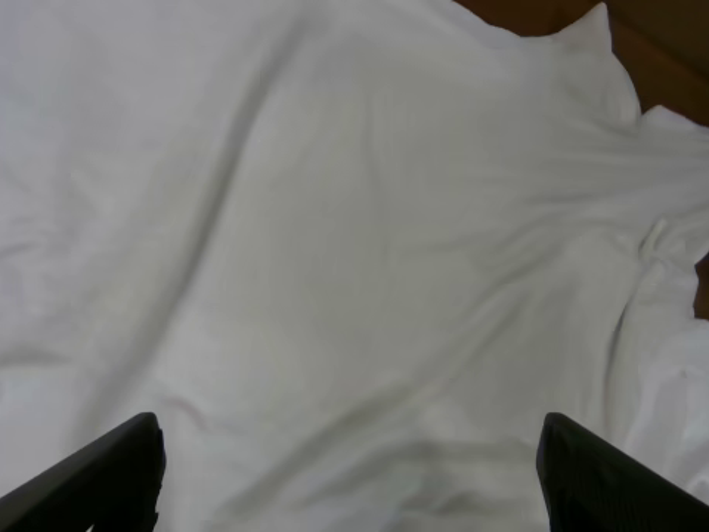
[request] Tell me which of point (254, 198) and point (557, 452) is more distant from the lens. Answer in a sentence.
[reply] Ranking point (254, 198) and point (557, 452) by depth, the farther comes out as point (254, 198).
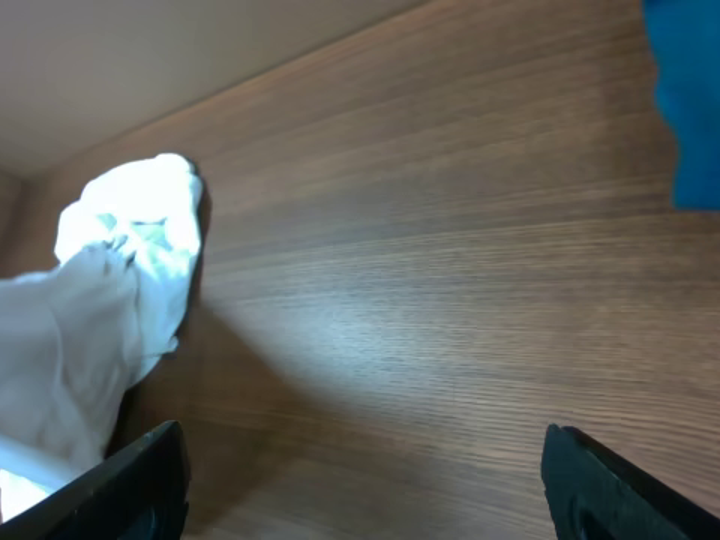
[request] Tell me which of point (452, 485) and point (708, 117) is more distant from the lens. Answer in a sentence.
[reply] Ranking point (452, 485) and point (708, 117) by depth, the farther comes out as point (452, 485).
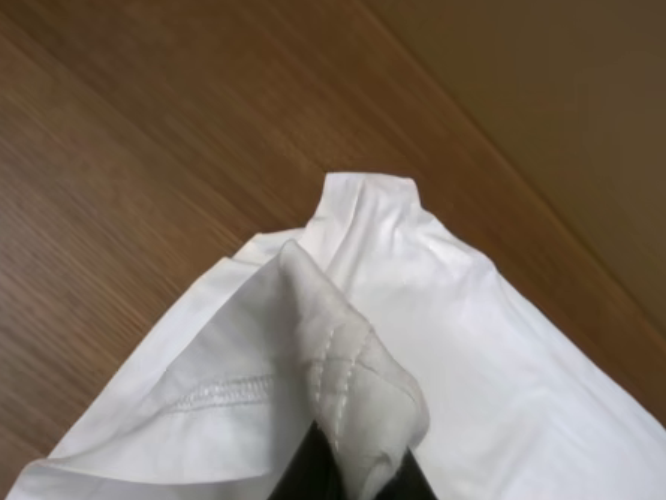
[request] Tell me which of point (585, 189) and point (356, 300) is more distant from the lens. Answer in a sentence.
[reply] Ranking point (585, 189) and point (356, 300) by depth, the farther comes out as point (585, 189).
